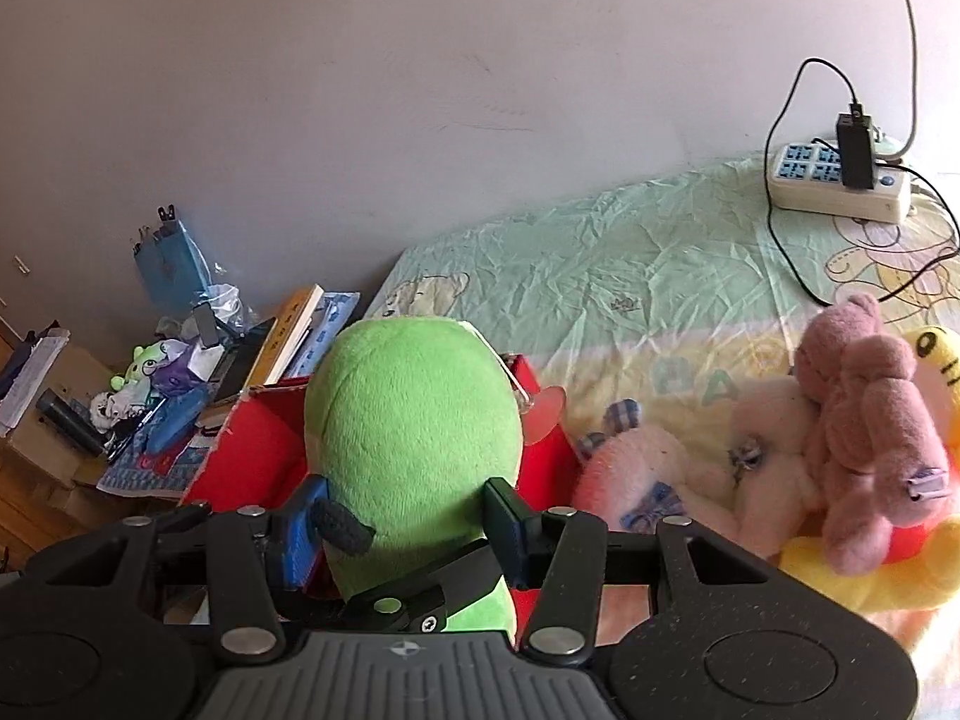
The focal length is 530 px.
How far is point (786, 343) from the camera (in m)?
0.348
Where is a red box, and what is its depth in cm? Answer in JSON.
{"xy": [257, 462], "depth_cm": 48.9}
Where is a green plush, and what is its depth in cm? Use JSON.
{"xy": [410, 402], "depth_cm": 13.5}
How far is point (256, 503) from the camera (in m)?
0.478
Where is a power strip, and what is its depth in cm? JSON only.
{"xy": [806, 170], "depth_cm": 40.5}
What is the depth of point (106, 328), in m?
1.525
